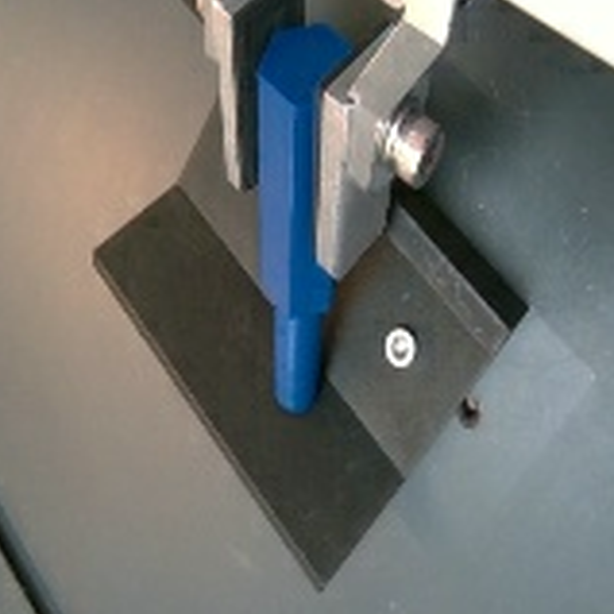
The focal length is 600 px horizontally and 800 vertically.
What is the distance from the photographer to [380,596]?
0.711 feet

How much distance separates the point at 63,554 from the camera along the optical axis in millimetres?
284

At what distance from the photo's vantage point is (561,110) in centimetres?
18.3

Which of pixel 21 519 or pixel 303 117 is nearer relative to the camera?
pixel 303 117

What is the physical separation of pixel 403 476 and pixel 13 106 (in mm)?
219

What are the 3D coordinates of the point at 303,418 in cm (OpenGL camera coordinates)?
(-0.2, -2.9, -20.4)

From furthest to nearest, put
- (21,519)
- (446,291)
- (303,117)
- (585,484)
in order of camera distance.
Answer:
1. (21,519)
2. (585,484)
3. (446,291)
4. (303,117)

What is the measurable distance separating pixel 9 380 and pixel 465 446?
220mm

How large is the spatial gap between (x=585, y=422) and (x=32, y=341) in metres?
0.24

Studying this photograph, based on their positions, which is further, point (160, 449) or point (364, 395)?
point (160, 449)

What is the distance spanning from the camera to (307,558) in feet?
0.61

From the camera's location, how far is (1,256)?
288 mm

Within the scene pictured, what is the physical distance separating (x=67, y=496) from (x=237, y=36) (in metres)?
0.21

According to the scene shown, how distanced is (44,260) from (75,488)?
0.269 ft

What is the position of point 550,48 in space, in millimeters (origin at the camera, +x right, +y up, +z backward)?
(72, 58, -183)

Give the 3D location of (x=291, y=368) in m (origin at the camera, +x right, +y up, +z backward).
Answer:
(-0.005, -0.015, -0.192)

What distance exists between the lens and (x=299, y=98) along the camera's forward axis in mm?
127

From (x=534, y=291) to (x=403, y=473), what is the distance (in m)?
0.06

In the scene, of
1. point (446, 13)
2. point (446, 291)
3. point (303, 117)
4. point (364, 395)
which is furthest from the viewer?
point (364, 395)

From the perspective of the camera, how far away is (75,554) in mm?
281

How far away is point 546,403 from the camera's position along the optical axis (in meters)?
0.19

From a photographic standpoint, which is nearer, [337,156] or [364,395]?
[337,156]

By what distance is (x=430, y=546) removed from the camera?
0.682ft
